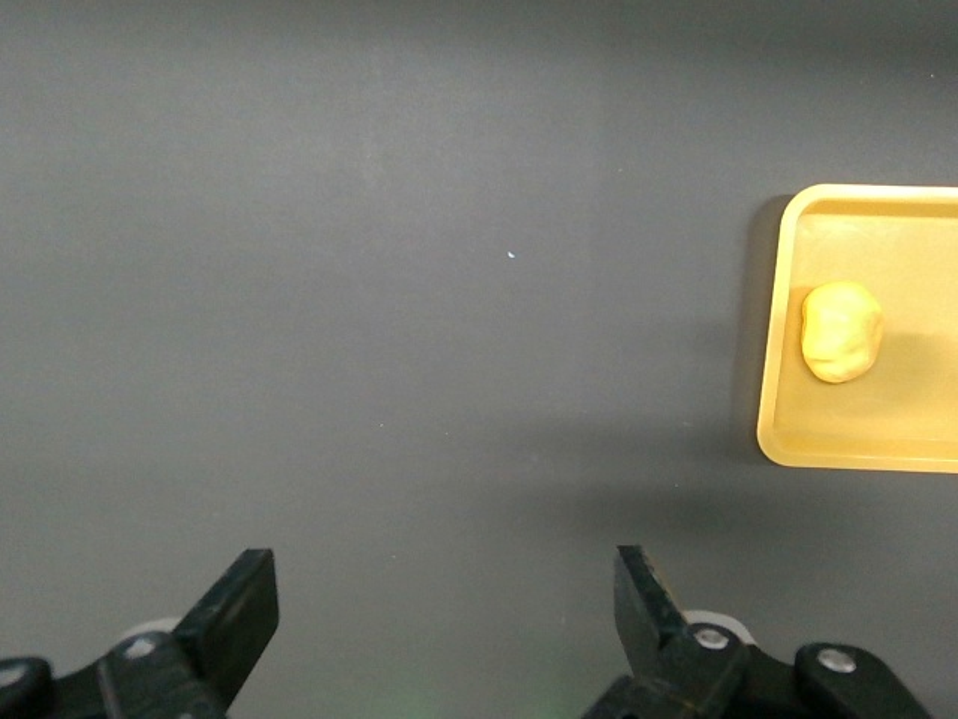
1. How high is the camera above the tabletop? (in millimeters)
It's 573 mm up.
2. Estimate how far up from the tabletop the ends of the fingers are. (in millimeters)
I'd estimate 423 mm.
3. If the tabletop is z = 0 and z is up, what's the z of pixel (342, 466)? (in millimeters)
Its height is 0 mm.
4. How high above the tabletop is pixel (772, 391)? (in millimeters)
Its height is 23 mm.
